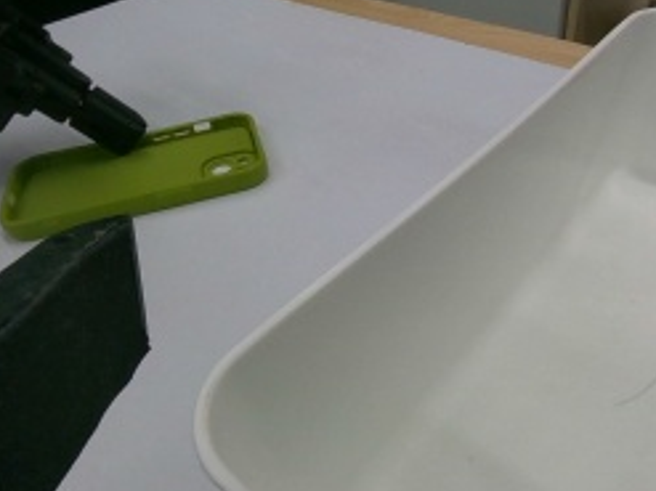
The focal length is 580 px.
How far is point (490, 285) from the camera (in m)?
0.229
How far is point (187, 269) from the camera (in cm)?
28.8
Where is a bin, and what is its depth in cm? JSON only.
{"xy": [604, 277], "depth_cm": 26.0}
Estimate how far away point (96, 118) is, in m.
0.354
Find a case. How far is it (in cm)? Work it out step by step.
Pixel: (136, 179)
Edges: (2, 205), (260, 144)
Apparent span = sqrt((260 - 2)**2 + (205 - 144)**2) = 265 px
True span ~ 15.2 cm
Depth = focal length * true span / apparent span = 580 * 15.2 / 265 = 33.3 cm
